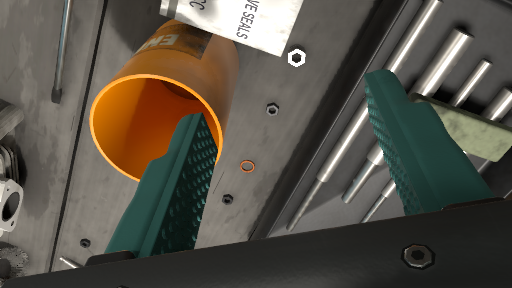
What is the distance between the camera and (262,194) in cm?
37.0

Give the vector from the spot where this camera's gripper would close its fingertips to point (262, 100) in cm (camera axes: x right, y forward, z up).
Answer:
(-0.6, 16.1, 2.4)

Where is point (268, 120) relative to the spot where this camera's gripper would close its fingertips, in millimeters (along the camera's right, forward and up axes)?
(-1, 171, 8)

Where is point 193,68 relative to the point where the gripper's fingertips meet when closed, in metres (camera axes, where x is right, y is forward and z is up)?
(-0.046, 0.054, 0.029)

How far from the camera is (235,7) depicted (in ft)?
0.702

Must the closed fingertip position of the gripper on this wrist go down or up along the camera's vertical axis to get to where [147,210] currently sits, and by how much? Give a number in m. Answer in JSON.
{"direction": "down", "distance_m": 0.030}

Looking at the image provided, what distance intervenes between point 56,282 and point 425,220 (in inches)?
2.72

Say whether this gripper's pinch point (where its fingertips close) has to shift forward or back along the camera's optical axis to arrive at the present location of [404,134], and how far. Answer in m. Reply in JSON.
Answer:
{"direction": "back", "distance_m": 0.049}

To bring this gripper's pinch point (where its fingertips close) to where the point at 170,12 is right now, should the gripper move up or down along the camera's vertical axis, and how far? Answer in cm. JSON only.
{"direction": "up", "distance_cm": 6.4}

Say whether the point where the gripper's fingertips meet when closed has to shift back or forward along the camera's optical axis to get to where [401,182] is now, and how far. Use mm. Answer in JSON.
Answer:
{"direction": "back", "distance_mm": 50}

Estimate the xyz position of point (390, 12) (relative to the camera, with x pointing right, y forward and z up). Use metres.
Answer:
(0.085, 0.239, 0.083)

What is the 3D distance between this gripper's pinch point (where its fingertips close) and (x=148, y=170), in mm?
58

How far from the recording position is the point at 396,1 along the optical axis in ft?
0.775

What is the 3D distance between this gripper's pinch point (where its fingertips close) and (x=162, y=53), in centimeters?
9.4

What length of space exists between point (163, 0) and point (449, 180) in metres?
0.184

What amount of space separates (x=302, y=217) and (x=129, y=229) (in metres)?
0.294

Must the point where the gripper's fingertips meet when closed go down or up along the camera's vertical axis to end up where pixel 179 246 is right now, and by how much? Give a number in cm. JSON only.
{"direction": "down", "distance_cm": 4.1}

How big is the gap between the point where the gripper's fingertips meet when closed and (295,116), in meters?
0.169

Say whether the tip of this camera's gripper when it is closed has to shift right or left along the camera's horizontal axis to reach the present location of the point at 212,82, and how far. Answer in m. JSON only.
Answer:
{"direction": "left", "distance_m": 0.036}

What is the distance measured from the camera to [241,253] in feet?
0.218
